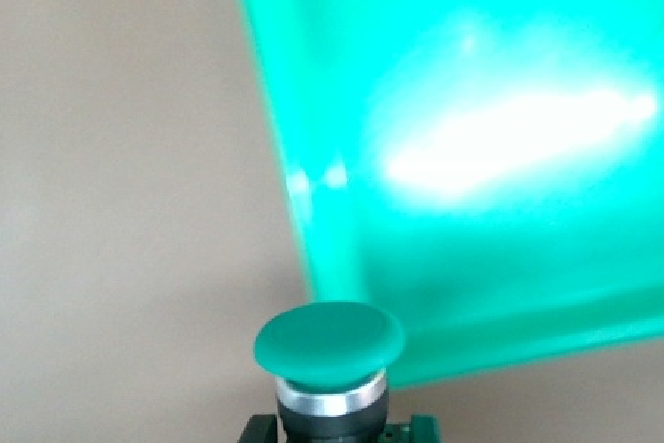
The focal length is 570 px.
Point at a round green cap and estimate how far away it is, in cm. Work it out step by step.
Position in the image: (326, 348)
Edge pixels: (255, 347), (402, 347)
Size in pixels = 402 − 255 = 147 px
Physical size ≈ 3.9 cm
Depth = focal length × physical size / size in pixels = 570 × 3.9 / 147 = 15.1 cm
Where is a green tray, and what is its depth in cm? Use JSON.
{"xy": [554, 105], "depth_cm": 28.7}
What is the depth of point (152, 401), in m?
0.33
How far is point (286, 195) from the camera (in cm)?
31.1
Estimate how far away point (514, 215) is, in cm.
29.4
